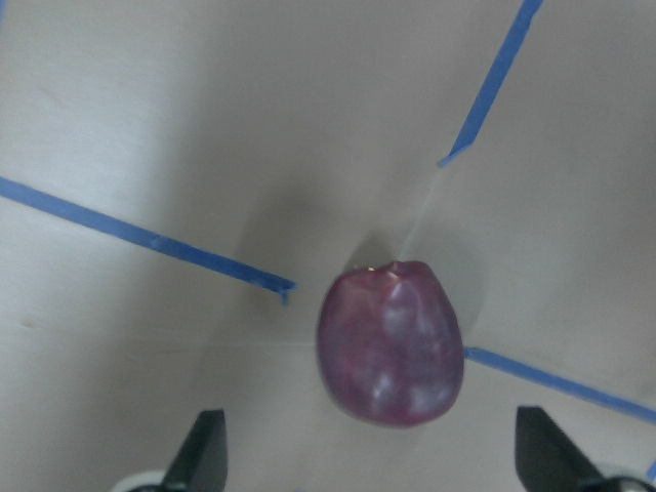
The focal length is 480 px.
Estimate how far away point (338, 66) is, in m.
0.262
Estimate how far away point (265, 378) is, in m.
0.312
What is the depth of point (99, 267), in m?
0.280
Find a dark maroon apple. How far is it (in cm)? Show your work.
Pixel: (387, 338)
Edges: (372, 268), (406, 426)
Span in the image = sqrt((406 - 372)**2 + (426 - 268)**2) = 162 px
True span ~ 8.8 cm
Depth = focal length * true span / span in the image = 480 * 8.8 / 162 = 26.1 cm
